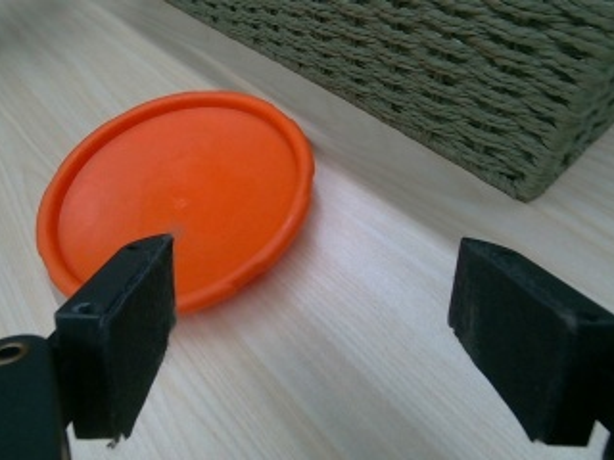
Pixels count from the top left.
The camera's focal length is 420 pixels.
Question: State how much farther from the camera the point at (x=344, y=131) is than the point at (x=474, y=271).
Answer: 0.158m more distance.

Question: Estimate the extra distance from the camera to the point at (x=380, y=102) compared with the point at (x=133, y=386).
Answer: It's 0.169m farther away.

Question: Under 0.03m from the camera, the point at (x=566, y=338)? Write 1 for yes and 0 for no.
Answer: 0

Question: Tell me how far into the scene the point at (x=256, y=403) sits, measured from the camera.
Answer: About 0.172m from the camera.

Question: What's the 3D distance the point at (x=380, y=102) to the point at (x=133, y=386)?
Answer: Somewhere around 0.209m.

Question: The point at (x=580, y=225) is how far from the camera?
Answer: It's 0.201m away.

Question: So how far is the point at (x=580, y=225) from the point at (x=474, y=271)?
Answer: Best guess: 0.140m.

